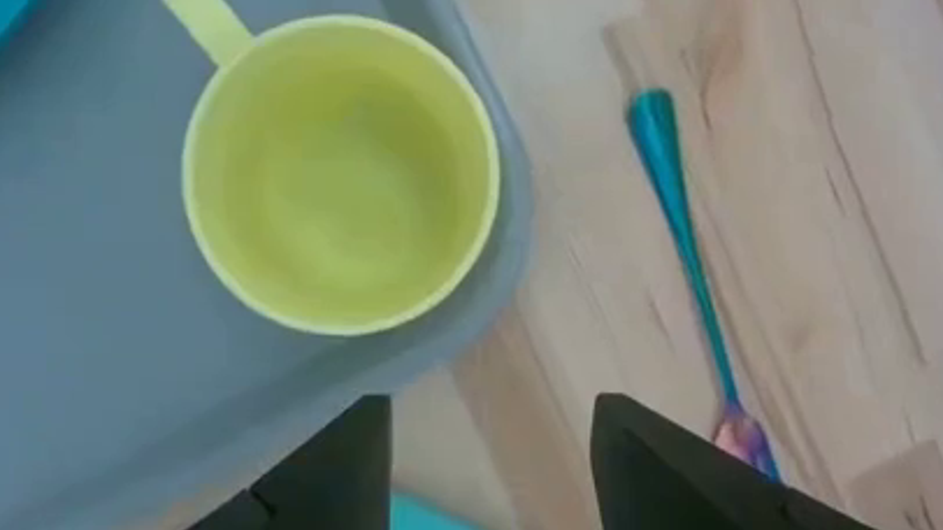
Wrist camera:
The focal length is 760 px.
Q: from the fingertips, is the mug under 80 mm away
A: No.
